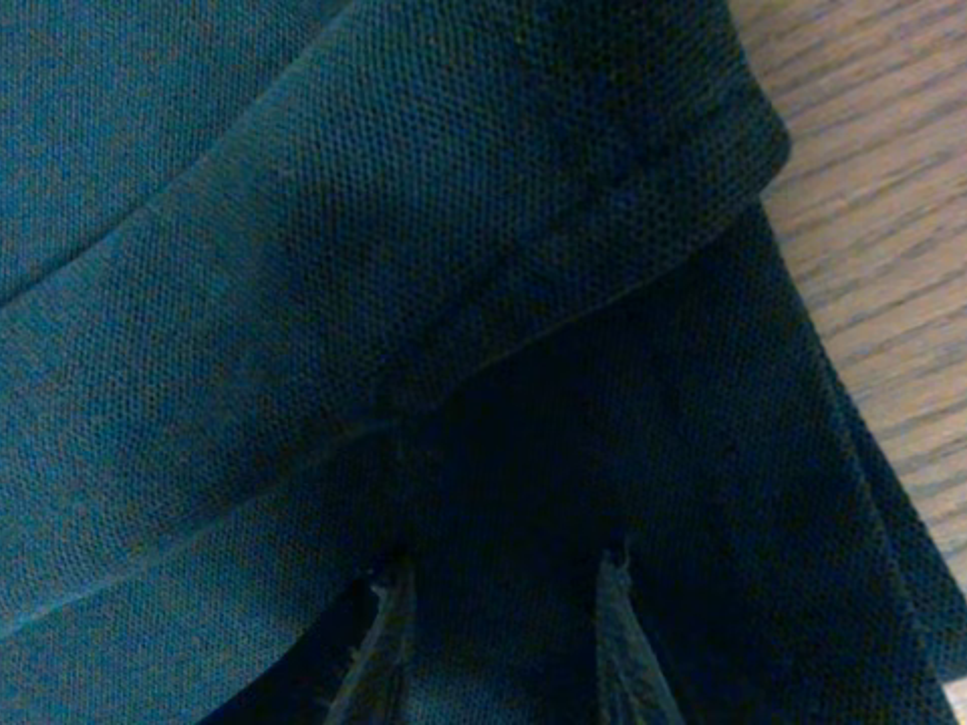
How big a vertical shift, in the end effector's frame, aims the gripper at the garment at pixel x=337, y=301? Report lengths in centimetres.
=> 4.0 centimeters up
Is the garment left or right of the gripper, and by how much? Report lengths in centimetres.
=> 2.4 centimeters left
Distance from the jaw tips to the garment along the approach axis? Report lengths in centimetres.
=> about 1.6 centimeters
